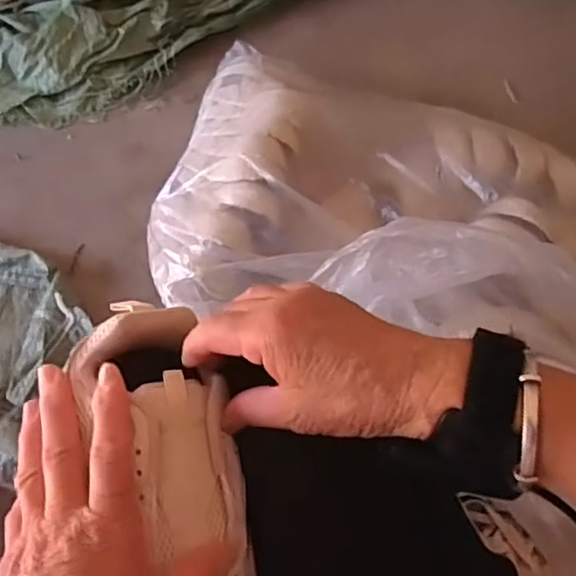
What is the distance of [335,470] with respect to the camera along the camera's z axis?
491 mm

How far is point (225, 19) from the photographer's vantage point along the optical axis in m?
1.01

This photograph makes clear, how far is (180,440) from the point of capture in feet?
1.09

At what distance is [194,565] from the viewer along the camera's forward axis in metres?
0.30

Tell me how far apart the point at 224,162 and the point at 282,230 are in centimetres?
10.1

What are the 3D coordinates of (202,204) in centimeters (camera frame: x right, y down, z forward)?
(-9.8, -9.0, 68.7)

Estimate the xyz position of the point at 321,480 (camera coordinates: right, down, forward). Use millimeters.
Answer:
(23, 151, 490)

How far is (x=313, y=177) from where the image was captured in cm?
73.1

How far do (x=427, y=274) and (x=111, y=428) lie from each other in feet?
1.16

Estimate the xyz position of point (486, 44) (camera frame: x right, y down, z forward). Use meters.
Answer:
(0.320, -0.399, 1.077)

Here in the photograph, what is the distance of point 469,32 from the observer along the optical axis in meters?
1.09

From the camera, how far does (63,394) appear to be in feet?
1.09

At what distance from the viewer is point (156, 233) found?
698mm

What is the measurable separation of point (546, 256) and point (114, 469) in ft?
1.19

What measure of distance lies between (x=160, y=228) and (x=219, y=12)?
1.601 feet

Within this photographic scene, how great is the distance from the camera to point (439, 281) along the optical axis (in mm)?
576

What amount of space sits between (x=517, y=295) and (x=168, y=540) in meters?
0.46

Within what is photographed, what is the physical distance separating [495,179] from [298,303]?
49.8 centimetres
